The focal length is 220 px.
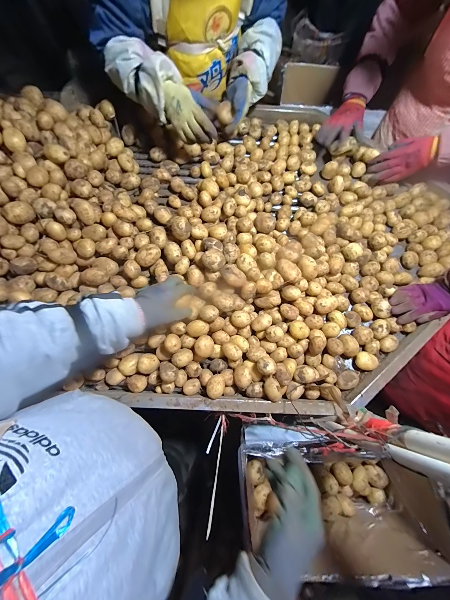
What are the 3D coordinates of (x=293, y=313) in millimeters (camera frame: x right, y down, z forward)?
(172, 33, 561)

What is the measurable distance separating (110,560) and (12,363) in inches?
9.83

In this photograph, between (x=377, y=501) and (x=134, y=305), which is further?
(x=377, y=501)

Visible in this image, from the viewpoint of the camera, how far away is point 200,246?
63.9 cm

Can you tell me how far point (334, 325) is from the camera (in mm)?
580

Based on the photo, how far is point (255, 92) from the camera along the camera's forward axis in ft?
2.28

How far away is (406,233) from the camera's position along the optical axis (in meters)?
0.67

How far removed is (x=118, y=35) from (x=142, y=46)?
6.3 centimetres

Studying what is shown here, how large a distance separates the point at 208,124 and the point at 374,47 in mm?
552

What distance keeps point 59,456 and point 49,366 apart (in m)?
0.16

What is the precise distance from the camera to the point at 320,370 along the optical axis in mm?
565

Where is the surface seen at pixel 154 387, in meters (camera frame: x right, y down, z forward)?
(-0.176, 0.219, 0.556)

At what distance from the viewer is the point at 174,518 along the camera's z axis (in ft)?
1.31

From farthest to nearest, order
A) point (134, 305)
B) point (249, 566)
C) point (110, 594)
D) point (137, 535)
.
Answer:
point (134, 305), point (249, 566), point (137, 535), point (110, 594)

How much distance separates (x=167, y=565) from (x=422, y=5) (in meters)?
1.30

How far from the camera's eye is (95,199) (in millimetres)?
653

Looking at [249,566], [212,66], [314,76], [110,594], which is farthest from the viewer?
[314,76]

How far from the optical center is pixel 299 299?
584mm

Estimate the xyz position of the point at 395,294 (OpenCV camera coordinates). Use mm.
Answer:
(456, -14, 598)

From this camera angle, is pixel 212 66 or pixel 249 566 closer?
pixel 249 566

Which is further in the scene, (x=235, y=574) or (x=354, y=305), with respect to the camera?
(x=354, y=305)

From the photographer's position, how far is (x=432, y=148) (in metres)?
0.63
